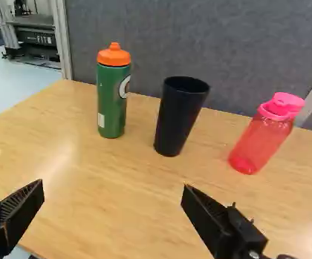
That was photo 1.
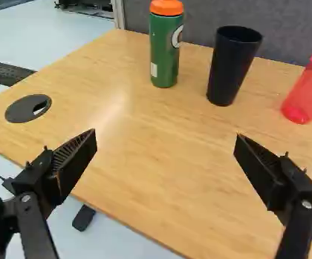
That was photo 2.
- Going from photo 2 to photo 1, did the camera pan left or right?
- Right
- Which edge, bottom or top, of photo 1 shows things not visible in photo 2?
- Top
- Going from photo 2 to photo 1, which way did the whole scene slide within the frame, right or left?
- Left
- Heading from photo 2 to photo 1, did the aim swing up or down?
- Up
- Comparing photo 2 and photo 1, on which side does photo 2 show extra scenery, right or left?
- Left
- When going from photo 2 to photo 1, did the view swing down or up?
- Up
